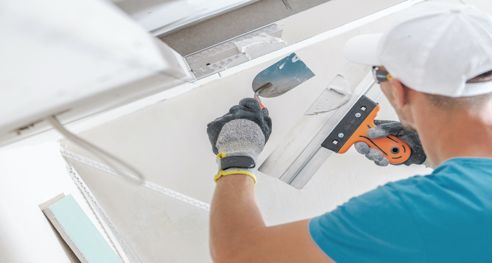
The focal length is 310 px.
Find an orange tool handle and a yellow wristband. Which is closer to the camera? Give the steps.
Orange tool handle: at (380, 144), depth ≈ 71.4 cm
Yellow wristband: at (234, 172), depth ≈ 60.8 cm
Comparison: 60.8 < 71.4
Closer: yellow wristband
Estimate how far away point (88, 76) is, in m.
0.350
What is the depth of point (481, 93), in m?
0.478
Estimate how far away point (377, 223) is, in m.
0.437
